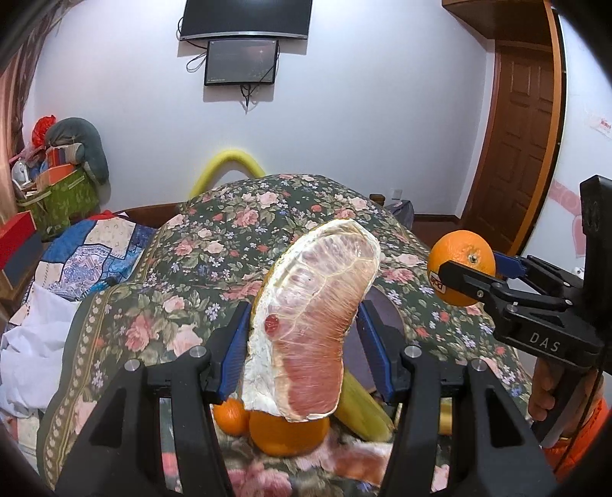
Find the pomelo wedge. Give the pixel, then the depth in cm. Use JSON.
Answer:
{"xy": [314, 325], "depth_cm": 10.4}

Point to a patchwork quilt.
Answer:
(88, 256)

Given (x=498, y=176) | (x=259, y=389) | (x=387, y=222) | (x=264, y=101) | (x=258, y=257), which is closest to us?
(x=259, y=389)

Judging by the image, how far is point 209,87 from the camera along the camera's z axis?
3.394 ft

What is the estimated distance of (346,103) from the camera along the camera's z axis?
4.223 ft

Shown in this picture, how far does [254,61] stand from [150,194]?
3.424 ft

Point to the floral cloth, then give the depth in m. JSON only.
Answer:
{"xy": [237, 237], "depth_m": 0.512}

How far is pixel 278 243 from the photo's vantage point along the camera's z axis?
1.637 feet

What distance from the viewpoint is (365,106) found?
4.340ft

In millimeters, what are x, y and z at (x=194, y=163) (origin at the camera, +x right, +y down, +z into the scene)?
(-691, -508, 1265)

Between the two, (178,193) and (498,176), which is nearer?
(178,193)

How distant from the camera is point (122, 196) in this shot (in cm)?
120.9

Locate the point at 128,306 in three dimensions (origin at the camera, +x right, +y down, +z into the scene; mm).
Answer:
(-256, 86, 258)

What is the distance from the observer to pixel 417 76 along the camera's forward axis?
48.48 inches

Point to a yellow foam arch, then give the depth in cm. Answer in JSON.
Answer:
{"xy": [229, 156], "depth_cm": 128.6}

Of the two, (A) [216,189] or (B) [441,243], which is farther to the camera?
(A) [216,189]

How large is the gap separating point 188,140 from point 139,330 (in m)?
1.30

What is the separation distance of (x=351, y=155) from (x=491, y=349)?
58.15 inches

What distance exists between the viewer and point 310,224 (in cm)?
57.0

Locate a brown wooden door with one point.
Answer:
(524, 141)

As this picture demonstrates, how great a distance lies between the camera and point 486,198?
1.65 meters

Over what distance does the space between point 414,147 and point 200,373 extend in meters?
1.93

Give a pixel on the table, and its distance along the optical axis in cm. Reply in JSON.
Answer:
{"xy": [199, 267], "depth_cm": 41.5}
